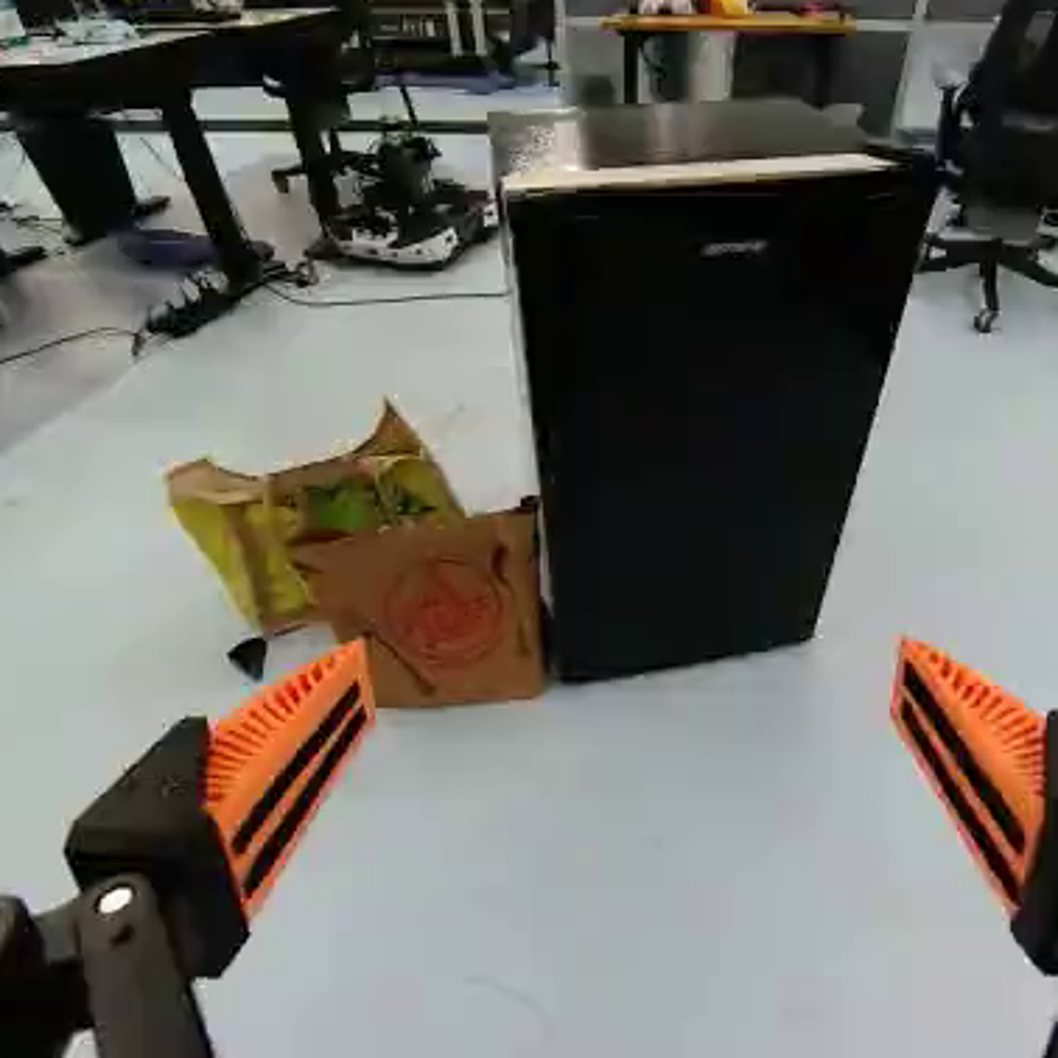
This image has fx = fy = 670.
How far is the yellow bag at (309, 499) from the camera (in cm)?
118.8
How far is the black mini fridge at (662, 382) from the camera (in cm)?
82.7
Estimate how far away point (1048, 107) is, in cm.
188.6
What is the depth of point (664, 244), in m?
0.678
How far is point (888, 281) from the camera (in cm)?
76.2
